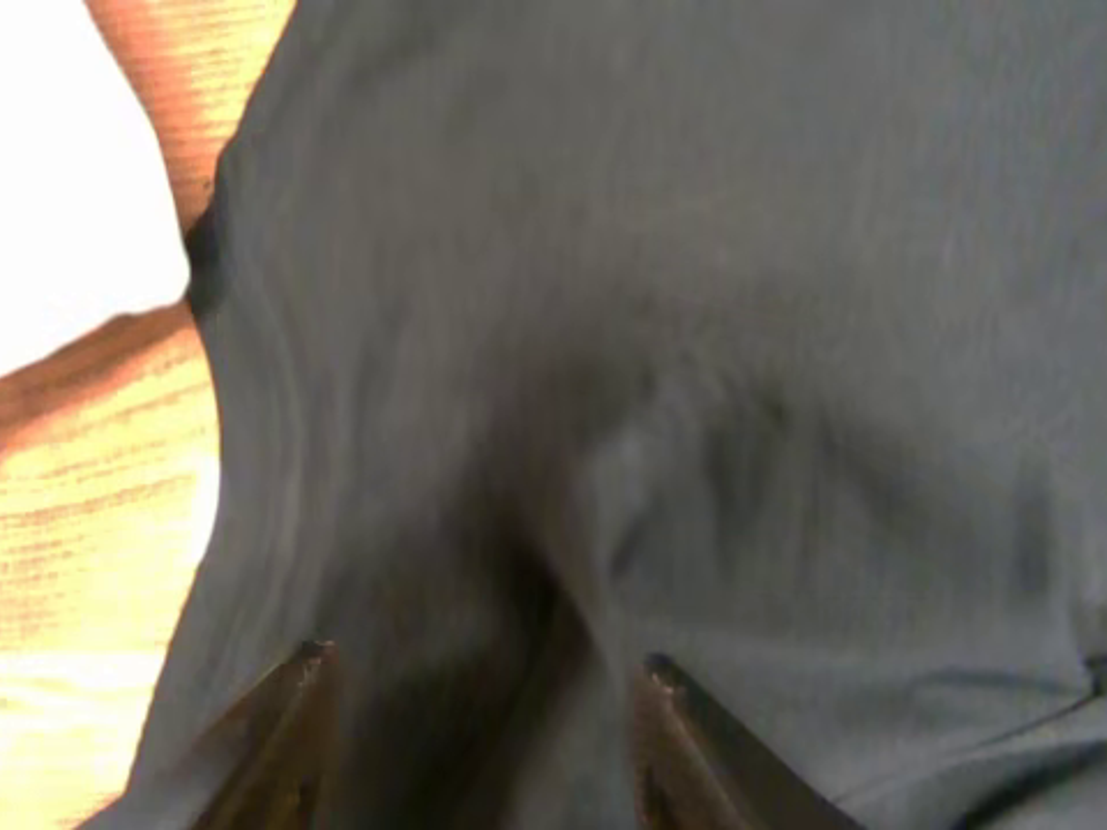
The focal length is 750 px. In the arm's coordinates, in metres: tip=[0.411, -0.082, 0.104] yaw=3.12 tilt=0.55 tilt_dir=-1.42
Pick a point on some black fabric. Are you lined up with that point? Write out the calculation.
Black fabric: at (709, 296)
Going straight down, the gripper lands at: (526, 575)
Offset right in the picture ≈ 0.049 m
Offset up in the picture ≈ 0.077 m
Picture right, in the arm's axes = (cos(yaw), sin(yaw)) = (cos(3.12), sin(3.12)) = (-1.000, 0.022)
Picture up, in the arm's axes = (-sin(yaw), cos(yaw)) = (-0.022, -1.000)
Move = offset right * picture right + offset up * picture up = 0.049 * (-1.000, 0.022) + 0.077 * (-0.022, -1.000) = (-0.051, -0.076) m
Target = tip + move = (0.411, -0.082) + (-0.051, -0.076) = (0.360, -0.158) m
Length of the move = sqrt((-0.051)^2 + (-0.076)^2) = 0.092 m
Lined up (within 0.02 m)? 0.092 >= 0.02, so no
